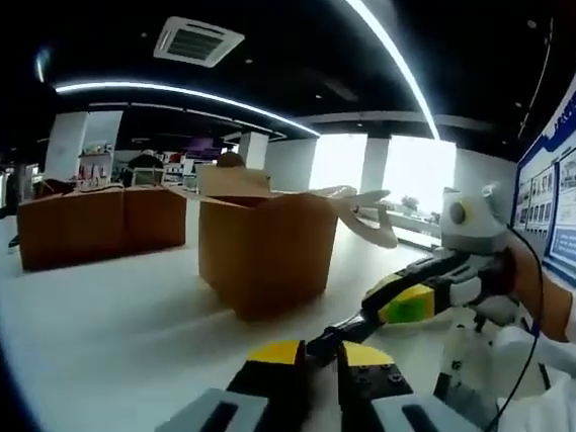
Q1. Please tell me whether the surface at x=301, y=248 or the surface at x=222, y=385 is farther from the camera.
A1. the surface at x=301, y=248

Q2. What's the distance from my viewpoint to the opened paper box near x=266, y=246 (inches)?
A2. 5.7 inches

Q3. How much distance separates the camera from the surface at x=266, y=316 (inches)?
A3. 6.1 inches

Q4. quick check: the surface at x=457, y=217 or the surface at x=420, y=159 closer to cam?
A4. the surface at x=457, y=217

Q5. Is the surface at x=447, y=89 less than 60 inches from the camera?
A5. no

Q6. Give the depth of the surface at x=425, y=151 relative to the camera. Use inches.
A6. 147.9 inches

